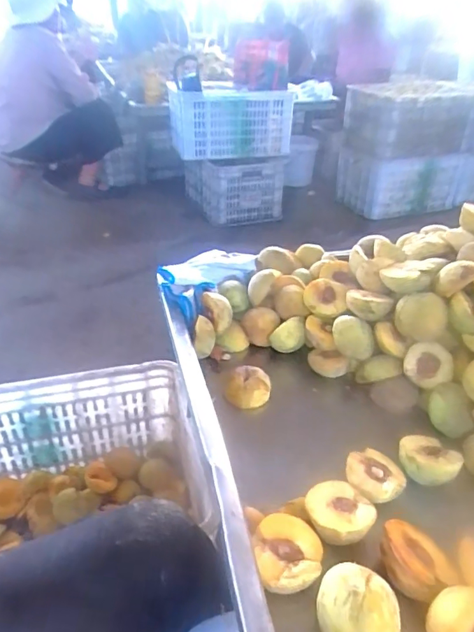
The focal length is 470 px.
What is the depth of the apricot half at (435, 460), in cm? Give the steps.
Endpoints: (398, 459), (463, 459)
Physical span ≈ 7.0 cm
Apparent span = 463 - 398 = 65 px
Depth = focal length · physical span / apparent span = 470 · 7.0 / 65 = 50.6 cm
